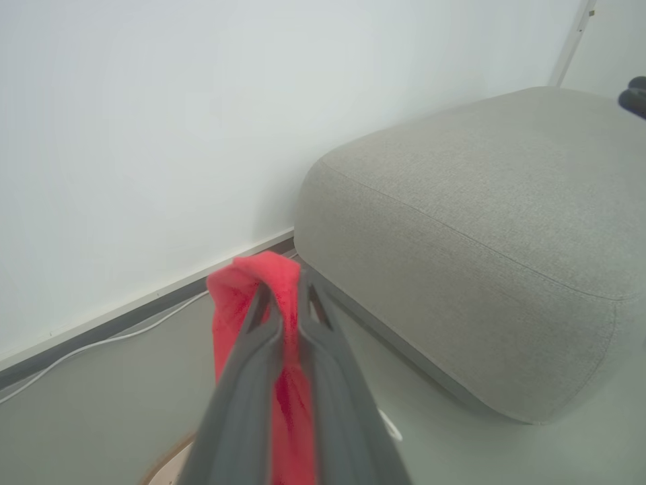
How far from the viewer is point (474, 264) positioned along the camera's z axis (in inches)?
17.95

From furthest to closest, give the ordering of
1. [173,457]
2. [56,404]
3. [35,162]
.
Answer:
[56,404] → [35,162] → [173,457]

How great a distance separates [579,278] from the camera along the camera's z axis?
15.70 inches

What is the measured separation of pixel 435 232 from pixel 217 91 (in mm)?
448

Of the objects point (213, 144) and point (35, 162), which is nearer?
point (35, 162)

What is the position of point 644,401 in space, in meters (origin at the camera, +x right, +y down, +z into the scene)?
(0.619, 0.304, 0.623)

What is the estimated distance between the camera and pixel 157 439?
0.522 metres

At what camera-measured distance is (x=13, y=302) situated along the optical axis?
512 mm

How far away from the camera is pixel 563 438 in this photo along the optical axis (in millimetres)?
567

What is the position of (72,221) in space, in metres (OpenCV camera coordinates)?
(-0.427, -0.036, 0.521)

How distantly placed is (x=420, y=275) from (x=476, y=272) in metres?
0.084

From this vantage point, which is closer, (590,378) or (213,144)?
(590,378)

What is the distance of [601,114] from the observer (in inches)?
32.97

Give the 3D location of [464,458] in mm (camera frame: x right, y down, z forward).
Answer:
(236, 357, 534)

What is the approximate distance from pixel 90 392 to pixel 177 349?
17.6 cm

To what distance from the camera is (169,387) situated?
0.599m

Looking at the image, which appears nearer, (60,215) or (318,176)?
(60,215)

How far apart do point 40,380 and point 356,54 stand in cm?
96.2

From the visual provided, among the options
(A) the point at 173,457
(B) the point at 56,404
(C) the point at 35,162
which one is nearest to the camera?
(A) the point at 173,457

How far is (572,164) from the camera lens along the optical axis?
0.580 metres

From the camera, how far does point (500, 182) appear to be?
0.525 meters

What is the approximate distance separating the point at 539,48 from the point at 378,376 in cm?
148.9

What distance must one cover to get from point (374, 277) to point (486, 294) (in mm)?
193
